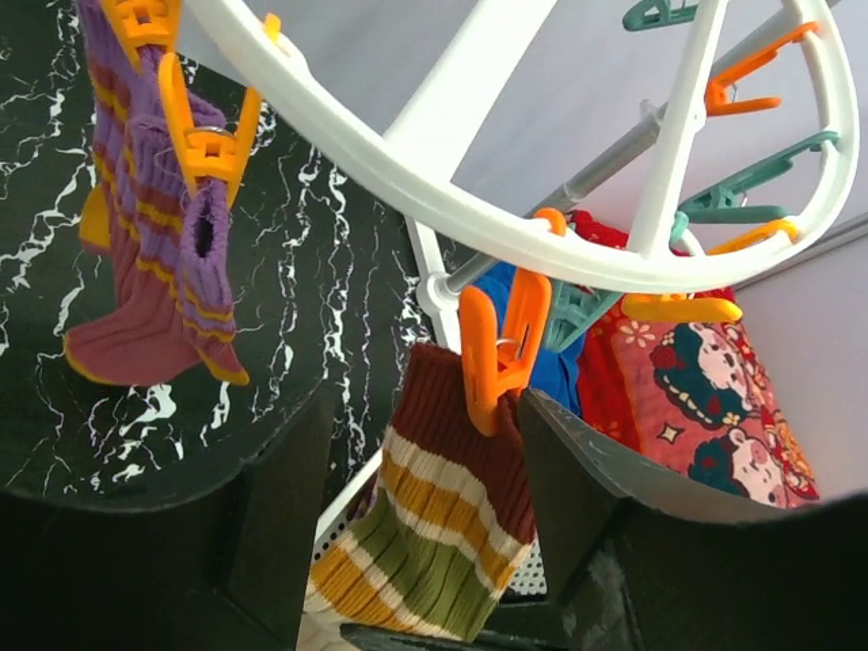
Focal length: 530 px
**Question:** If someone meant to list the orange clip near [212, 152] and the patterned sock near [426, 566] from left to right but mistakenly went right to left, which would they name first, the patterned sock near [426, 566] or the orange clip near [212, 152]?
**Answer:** the patterned sock

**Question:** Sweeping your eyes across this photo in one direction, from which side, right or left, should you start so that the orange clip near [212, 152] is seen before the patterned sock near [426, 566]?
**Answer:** left

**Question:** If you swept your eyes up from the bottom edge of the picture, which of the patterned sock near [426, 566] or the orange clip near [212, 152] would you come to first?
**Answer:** the patterned sock

